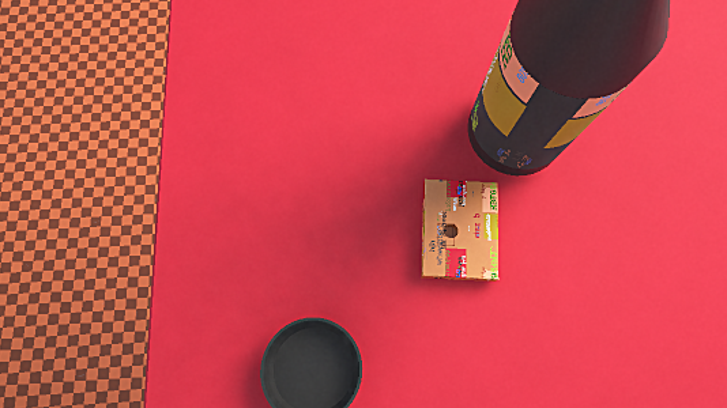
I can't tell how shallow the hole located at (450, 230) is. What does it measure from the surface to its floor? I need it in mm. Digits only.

7

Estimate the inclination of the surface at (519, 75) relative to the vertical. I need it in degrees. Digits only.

0

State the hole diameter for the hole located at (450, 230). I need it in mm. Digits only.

9

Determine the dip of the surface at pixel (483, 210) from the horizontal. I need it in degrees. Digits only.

0

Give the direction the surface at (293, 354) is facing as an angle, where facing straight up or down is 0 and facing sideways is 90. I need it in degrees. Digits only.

0

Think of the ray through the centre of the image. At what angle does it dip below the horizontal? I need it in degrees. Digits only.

76

